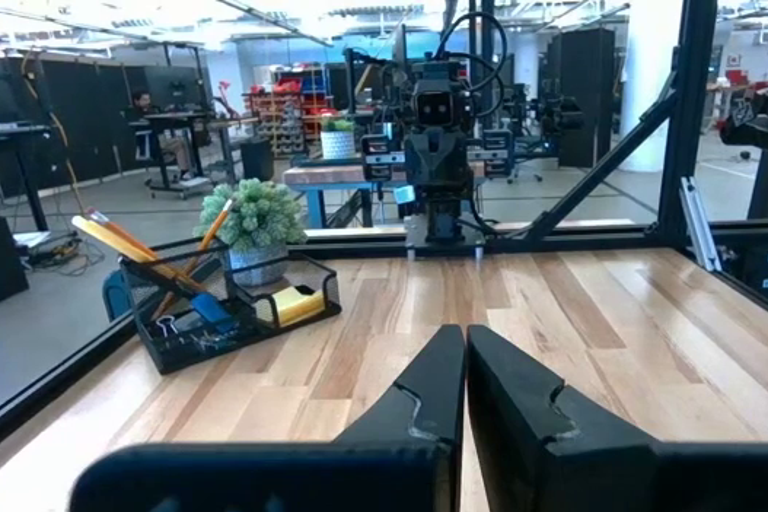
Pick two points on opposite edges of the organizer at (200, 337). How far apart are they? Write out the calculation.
True size ≈ 12.5 cm
Edge pixels: (215, 242), (250, 343)
Size in the image = √((250 - 215)² + (343 - 242)²) = 107 px
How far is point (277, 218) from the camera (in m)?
0.655
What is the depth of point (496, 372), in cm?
8.1
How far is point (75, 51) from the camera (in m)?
4.187
